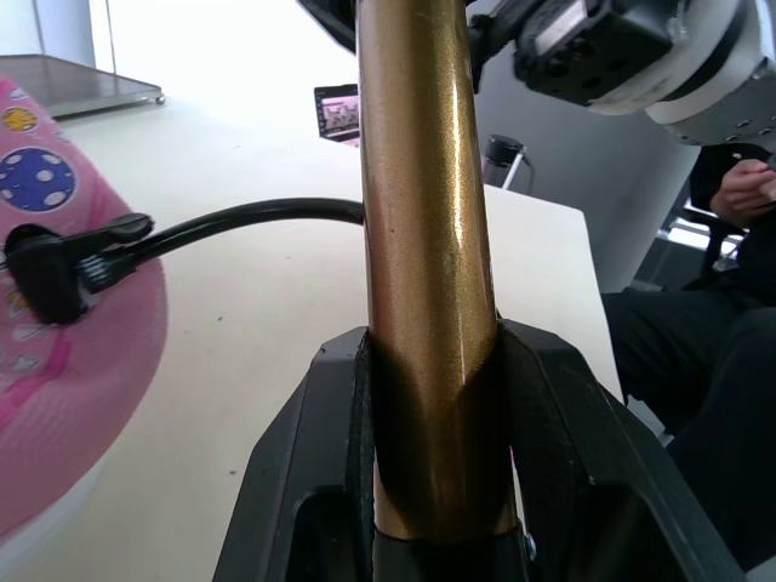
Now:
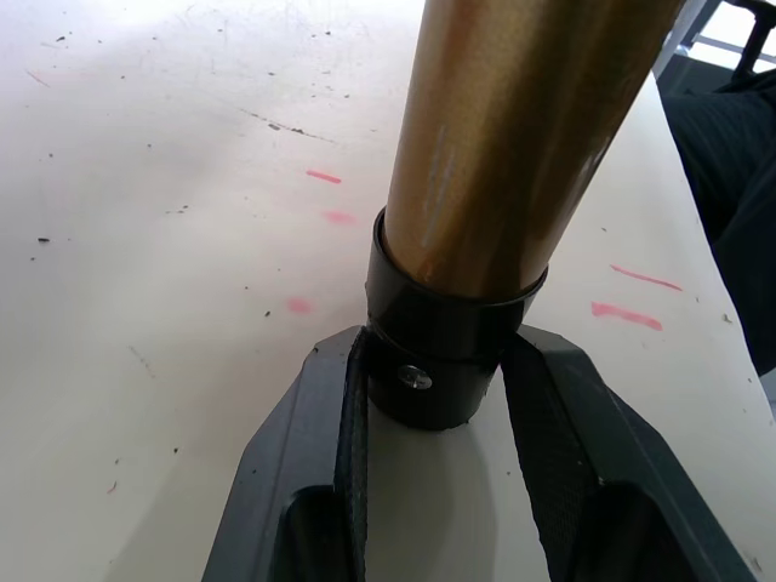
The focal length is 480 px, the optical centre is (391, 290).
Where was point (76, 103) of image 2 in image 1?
[232, 378]
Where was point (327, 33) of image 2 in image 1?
hidden
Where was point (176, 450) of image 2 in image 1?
out of view
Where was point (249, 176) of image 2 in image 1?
hidden
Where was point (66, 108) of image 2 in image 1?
[226, 382]
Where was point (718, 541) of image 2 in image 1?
on the gripper
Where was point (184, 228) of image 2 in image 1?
hidden
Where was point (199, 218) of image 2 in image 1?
hidden
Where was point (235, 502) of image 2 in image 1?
on the gripper
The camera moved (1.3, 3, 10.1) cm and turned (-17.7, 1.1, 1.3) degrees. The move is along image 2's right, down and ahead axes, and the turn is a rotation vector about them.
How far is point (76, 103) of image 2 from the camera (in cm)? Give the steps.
Match in image 1: (232, 378)
Lens distortion: small
With the camera's turn undone = (232, 378) rotated by (17.7, -1.1, -1.3) degrees = (224, 232)
Parallax in x = 224 - 76 = 148 px
Pixels from centre = 224 - 391 = -167 px
Depth = (focal length * move right - pixels from centre * move ahead) / parallax = (480 * 1.3 - (-167) * 10.1) / 148 = (624 - (-1686.7)) / 148 = 2310.7 / 148 = 15.6 cm
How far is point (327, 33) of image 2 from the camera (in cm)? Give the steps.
Match in image 1: hidden, so can't triangulate
Estimated depth ≈ 22.8 cm
